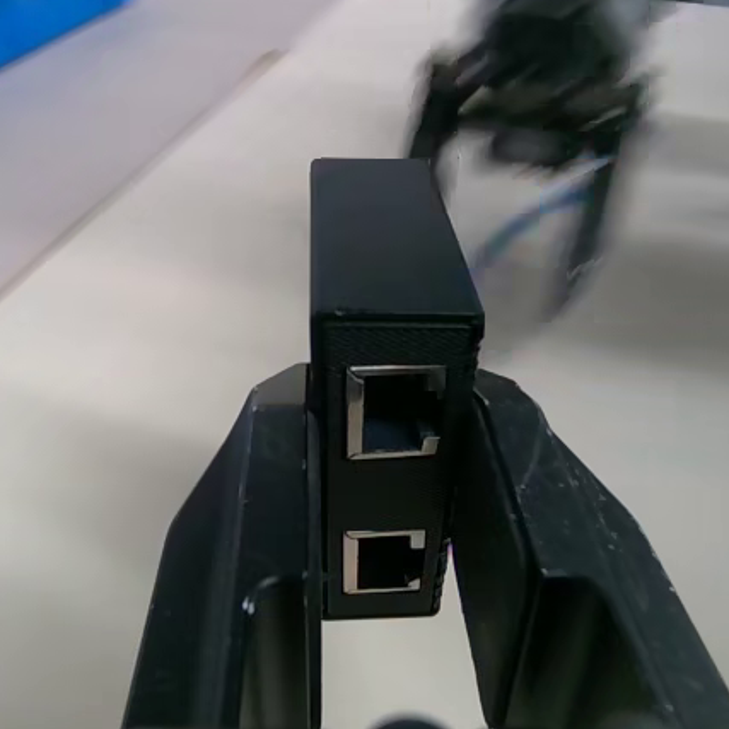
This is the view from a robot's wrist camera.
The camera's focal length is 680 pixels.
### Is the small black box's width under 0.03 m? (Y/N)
Y

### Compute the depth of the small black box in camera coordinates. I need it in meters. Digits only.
0.074

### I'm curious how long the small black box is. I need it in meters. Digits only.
0.067

